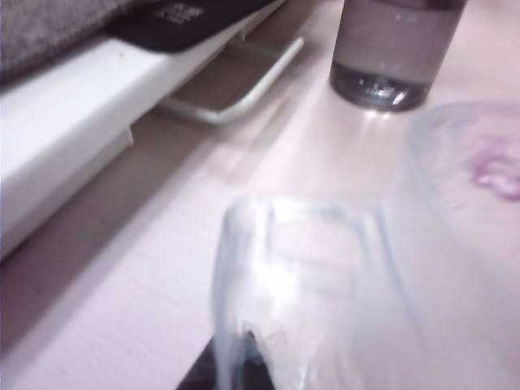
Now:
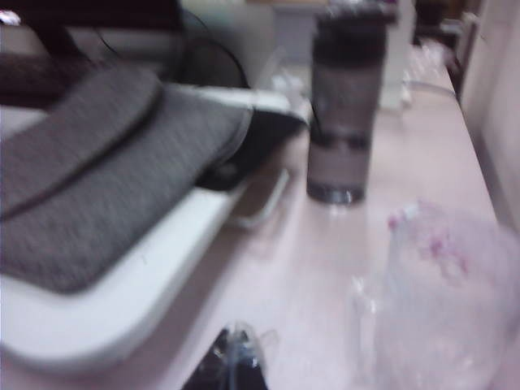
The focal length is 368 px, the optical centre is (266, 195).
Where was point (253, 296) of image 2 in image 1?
[200, 245]
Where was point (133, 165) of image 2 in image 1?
out of view
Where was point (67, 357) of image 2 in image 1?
out of view
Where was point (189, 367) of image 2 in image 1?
[45, 375]
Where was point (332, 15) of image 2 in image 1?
out of view
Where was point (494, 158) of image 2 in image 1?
out of view
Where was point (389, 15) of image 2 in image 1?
out of view
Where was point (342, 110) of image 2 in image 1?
out of view
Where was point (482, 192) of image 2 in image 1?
out of view
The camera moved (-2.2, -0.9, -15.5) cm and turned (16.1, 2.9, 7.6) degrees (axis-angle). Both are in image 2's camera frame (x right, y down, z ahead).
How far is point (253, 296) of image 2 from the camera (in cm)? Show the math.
Same point in image 1: (200, 245)
Lens distortion: small
Corrected for the turn = (200, 245) rotated by (-16.1, -2.9, -7.6) degrees = (189, 369)
Parallax in y = 369 - 296 = 73 px
Pixels from centre = 369 - 195 = 174 px
Depth = (focal length * move down - pixels from centre * move ahead) / parallax = (368 * (-0.9) - 174 * (-15.5)) / 73 = (-331.2 - (-2697)) / 73 = 2365.8 / 73 = 32.4 cm
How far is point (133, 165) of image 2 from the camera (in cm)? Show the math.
Same point in image 1: out of view, so can't triangulate
Estimated depth: about 34.1 cm
